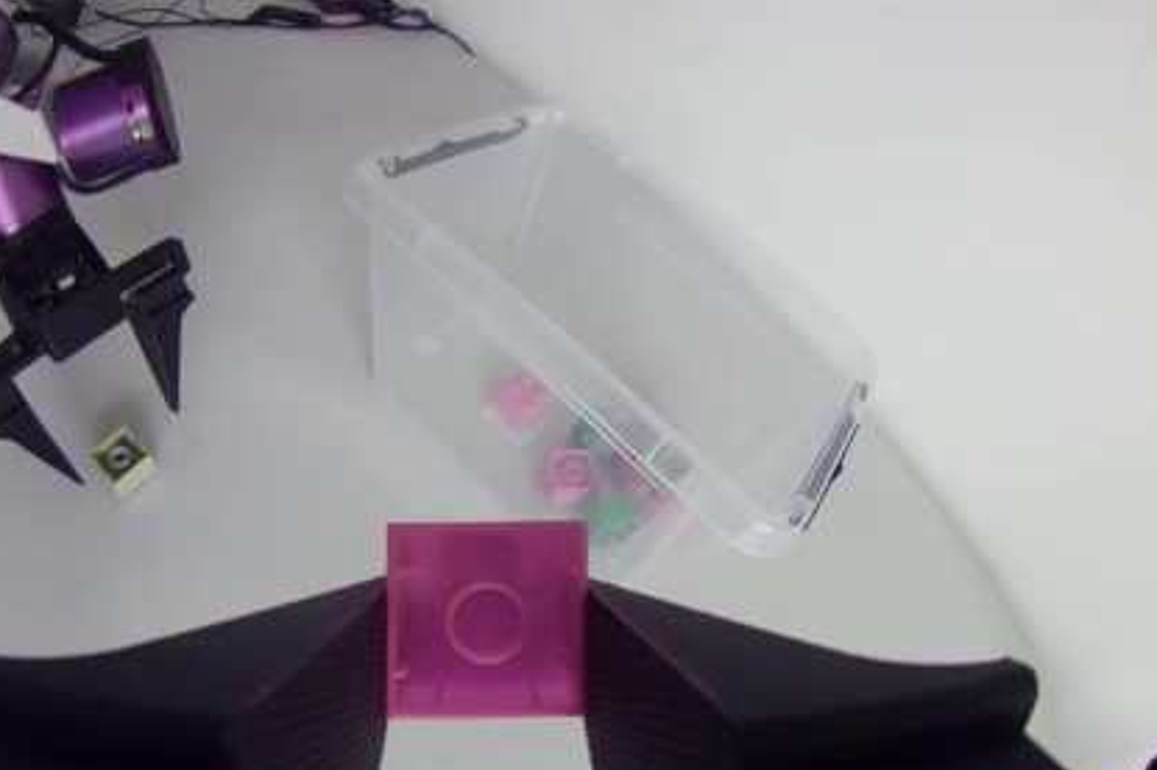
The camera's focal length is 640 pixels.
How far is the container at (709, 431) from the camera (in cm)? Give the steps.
Actual size ≈ 22.3 cm
Edges: (485, 484), (685, 202)
Apparent size = √((685 - 485)² + (484 - 202)²) = 346 px
Distance = focal length · actual size / apparent size = 640 · 22.3 / 346 = 41.2 cm
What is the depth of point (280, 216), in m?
0.528
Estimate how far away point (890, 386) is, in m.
0.565
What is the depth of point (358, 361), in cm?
45.8
